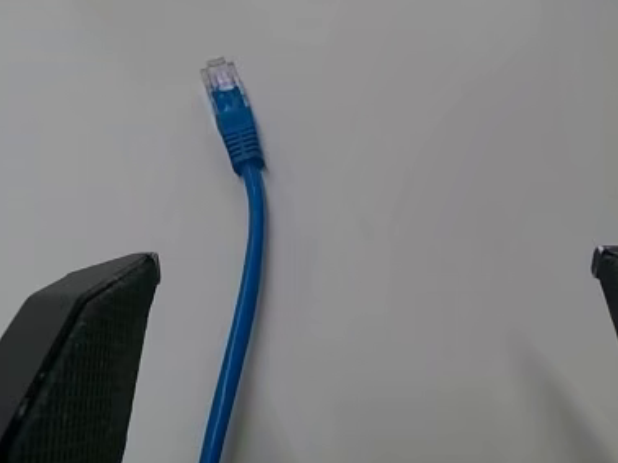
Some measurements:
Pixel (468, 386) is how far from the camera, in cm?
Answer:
16.6cm
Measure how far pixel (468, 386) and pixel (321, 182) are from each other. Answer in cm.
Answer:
7.4cm
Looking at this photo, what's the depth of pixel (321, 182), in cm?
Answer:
19.8cm
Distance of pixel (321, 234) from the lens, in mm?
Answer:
189mm
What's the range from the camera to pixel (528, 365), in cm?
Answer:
16.9cm
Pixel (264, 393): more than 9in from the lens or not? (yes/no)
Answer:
no
